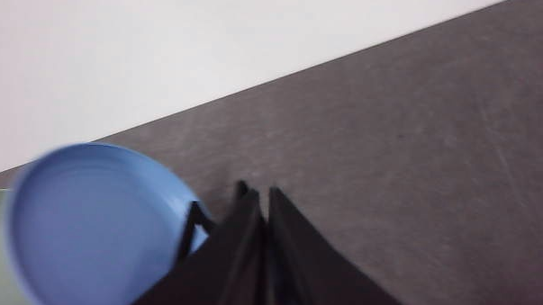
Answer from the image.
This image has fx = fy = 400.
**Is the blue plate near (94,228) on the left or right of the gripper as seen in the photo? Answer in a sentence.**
To grasp the blue plate near (94,228), the jaws have to slide left.

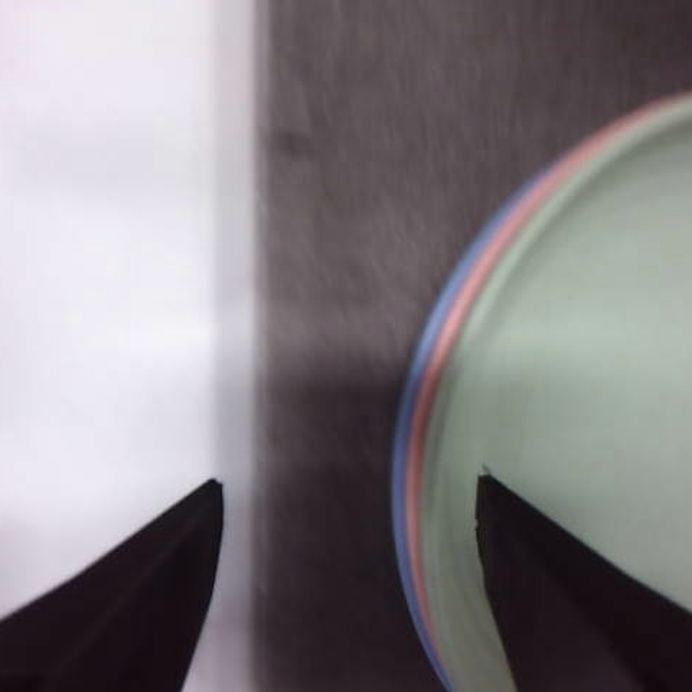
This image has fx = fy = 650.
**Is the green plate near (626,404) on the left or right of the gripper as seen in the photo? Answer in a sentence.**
To grasp the green plate near (626,404), the jaws have to slide right.

